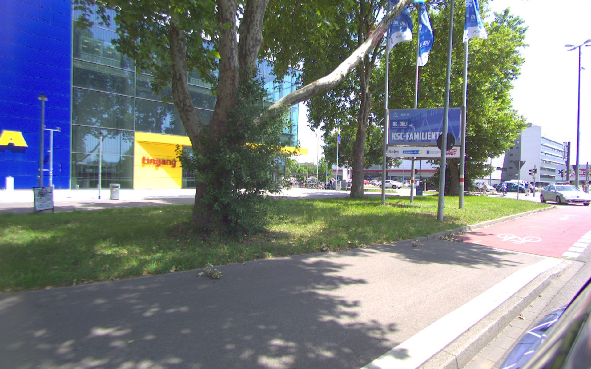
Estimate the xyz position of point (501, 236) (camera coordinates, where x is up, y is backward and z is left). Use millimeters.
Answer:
(-1435, -8261, -5685)

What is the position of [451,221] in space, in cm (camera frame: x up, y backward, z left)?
(-127, -985, -515)

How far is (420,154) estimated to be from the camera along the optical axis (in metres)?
13.6

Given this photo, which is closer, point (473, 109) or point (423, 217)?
point (423, 217)

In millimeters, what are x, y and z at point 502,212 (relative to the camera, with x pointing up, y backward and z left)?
(-1262, -12952, -8958)

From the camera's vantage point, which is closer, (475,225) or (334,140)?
(475,225)

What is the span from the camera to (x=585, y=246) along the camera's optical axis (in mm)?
7100

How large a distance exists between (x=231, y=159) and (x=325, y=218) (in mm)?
4653

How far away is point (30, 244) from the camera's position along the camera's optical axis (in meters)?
5.77

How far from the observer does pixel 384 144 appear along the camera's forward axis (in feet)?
45.5

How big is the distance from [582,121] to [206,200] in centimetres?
3740

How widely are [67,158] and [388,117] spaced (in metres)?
24.8

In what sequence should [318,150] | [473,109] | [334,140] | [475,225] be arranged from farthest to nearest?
[334,140] > [318,150] > [473,109] > [475,225]

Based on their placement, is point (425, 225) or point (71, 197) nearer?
point (425, 225)

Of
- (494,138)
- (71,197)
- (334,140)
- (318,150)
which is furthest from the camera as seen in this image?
(334,140)

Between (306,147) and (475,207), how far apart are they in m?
26.2

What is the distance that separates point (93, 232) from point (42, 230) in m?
1.60

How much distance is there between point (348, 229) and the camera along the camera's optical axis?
7.55 m

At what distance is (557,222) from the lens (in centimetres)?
1084

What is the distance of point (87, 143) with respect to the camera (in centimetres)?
2552

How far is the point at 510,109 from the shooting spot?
2515cm

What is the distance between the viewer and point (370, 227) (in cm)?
773

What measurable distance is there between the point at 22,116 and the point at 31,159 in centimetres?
313
